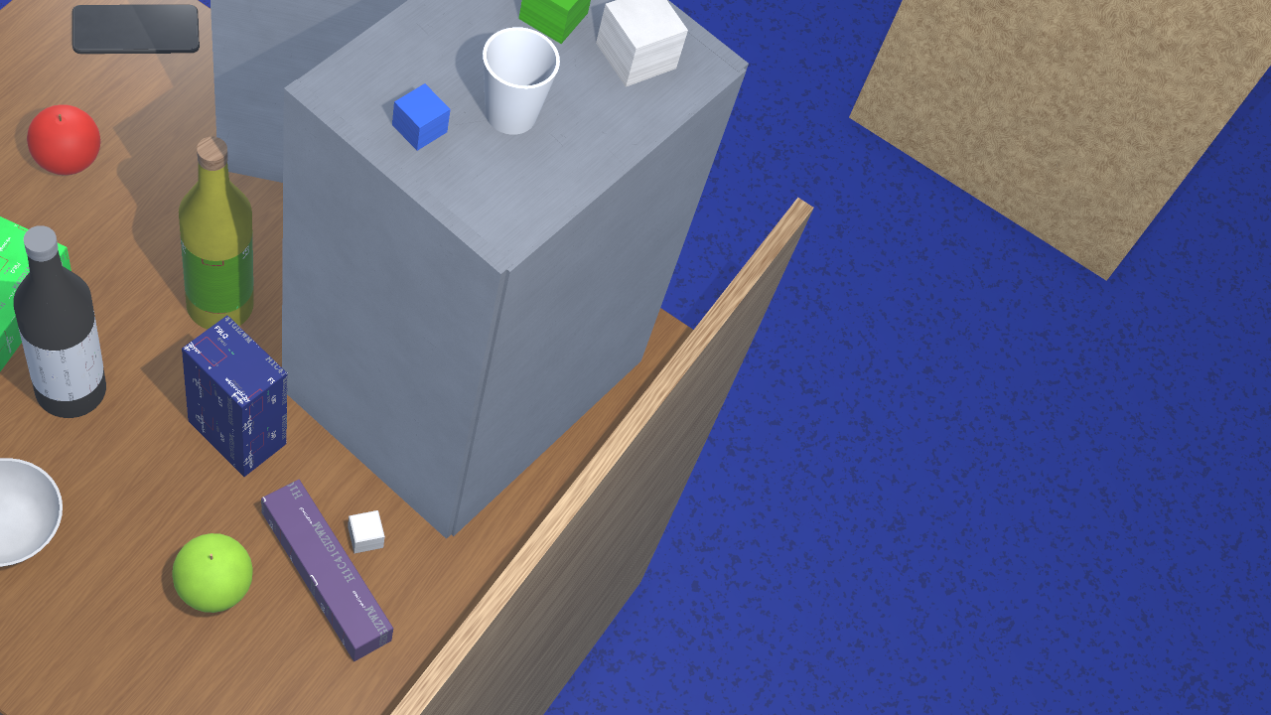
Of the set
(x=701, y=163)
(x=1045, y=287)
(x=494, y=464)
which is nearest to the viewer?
(x=701, y=163)

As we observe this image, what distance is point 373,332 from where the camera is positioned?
1.74 m

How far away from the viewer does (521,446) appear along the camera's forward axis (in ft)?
6.33

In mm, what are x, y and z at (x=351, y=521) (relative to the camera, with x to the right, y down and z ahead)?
(-305, 176, 1914)

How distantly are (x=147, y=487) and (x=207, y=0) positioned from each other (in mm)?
1468

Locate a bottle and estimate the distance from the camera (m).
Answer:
[59,331], 1.792 m

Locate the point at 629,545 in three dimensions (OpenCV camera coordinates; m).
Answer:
(-0.008, 0.238, 2.260)

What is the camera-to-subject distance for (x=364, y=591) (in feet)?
6.13

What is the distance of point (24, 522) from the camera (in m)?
1.88

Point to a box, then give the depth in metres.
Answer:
[235,395], 1.815 metres

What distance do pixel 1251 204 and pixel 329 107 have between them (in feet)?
7.54

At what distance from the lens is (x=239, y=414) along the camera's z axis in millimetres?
1829

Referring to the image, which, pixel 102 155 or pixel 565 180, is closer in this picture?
pixel 565 180

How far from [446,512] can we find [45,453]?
1.439ft

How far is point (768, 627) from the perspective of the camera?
9.036 ft

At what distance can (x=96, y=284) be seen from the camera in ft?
6.68

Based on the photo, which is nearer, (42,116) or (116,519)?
(116,519)

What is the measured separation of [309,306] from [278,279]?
29.0cm

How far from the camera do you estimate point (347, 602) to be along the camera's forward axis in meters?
1.86
